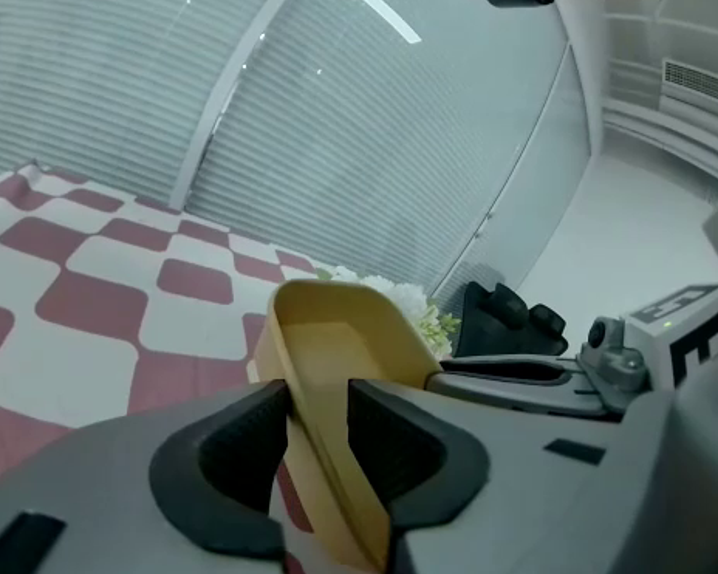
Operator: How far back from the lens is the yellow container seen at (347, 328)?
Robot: 16.4 cm
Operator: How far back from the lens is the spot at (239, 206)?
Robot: 50.6 cm
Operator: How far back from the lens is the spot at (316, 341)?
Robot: 14.7 cm
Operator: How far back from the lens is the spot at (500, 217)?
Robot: 107.8 cm
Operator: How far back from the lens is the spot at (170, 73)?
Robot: 26.0 cm
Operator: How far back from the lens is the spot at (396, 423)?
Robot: 7.9 cm
